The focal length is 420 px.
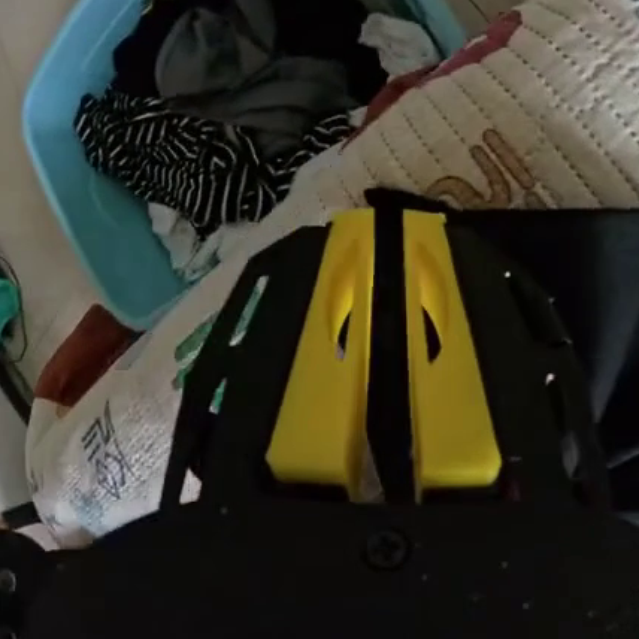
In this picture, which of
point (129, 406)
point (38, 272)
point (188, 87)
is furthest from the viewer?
point (38, 272)

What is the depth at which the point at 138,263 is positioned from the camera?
53.1 centimetres

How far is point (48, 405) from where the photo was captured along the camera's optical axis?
47.9 centimetres

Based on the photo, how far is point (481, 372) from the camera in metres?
0.073

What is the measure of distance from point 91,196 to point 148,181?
9.0cm

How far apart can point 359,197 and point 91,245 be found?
47.0 centimetres

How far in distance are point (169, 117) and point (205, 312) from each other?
335mm

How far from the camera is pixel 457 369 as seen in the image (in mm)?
75

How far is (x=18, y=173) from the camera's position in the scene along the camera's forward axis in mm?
933

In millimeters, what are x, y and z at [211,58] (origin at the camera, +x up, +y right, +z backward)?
(257, -121, -370)

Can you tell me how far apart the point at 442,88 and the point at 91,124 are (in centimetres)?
55.6

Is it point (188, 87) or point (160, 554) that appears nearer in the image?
point (160, 554)

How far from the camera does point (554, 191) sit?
0.408ft

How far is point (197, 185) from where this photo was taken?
452 mm

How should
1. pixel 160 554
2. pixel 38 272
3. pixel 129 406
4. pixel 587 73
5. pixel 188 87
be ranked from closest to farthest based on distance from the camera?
pixel 160 554 < pixel 587 73 < pixel 129 406 < pixel 188 87 < pixel 38 272

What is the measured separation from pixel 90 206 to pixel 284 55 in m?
0.331

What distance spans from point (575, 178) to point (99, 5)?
527 mm

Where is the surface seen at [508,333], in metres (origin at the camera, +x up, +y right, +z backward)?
(-0.004, 0.037, -0.078)

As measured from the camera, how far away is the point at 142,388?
0.818ft

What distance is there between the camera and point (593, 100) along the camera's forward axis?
0.108m

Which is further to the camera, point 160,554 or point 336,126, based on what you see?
point 336,126

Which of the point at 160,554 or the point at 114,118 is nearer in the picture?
the point at 160,554

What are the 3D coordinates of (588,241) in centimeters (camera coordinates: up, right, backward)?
(2.2, 8.4, -11.2)
